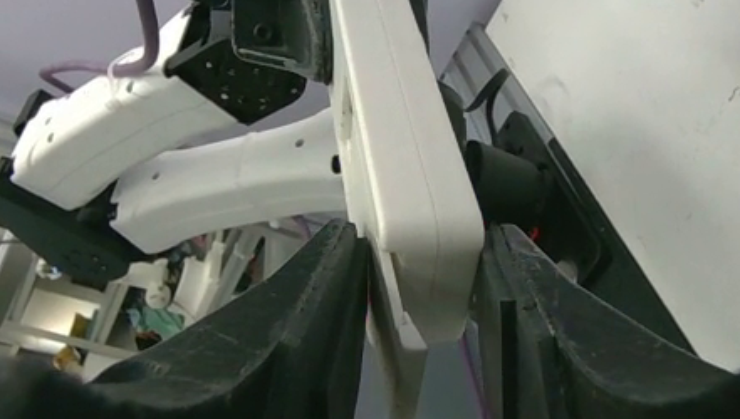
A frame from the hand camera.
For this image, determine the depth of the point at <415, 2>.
It's 8.4 inches away.
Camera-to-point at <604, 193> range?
It's 18.4 inches away.
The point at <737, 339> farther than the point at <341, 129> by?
The point at <737, 339> sits 6.0 inches further back.
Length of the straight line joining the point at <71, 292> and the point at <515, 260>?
Best guess: 132.6 inches.
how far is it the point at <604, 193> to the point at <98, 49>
Roughly 20.3 inches.
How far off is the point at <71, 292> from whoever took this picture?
The depth is 126.6 inches.
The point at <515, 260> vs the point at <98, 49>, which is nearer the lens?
The point at <515, 260> is nearer the lens.
